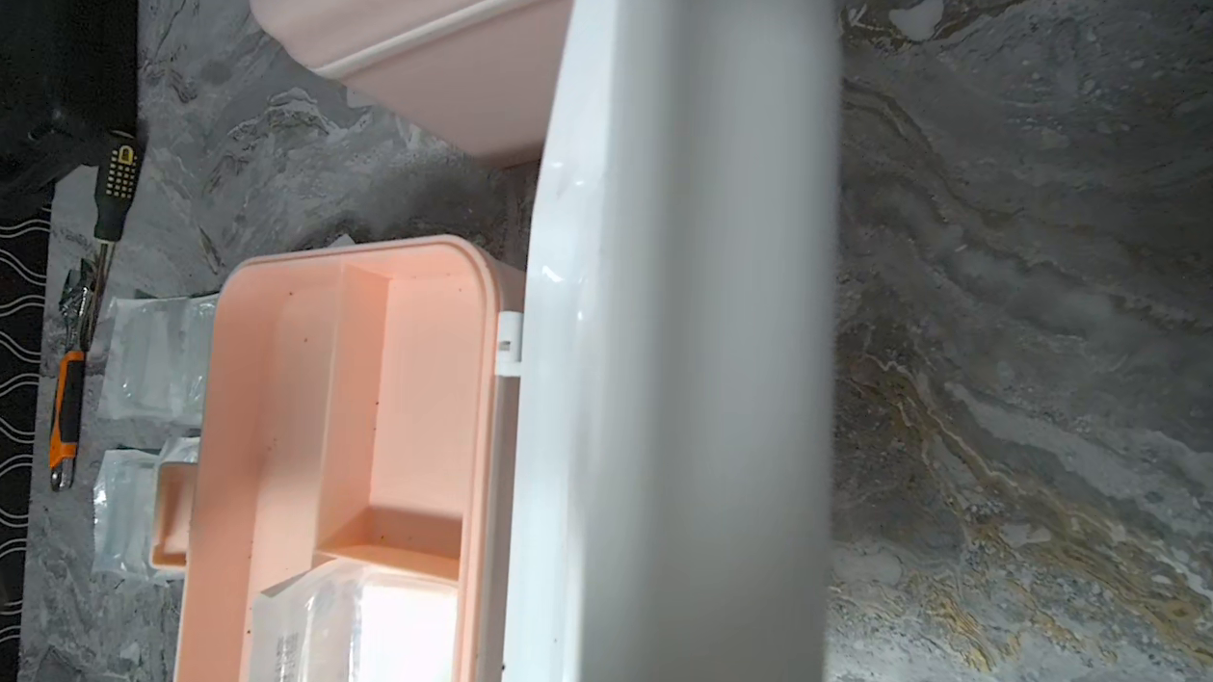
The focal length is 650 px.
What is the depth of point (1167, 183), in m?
0.23
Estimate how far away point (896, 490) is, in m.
0.27
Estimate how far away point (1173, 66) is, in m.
0.24
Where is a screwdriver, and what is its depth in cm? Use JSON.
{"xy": [118, 172], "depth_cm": 57.4}
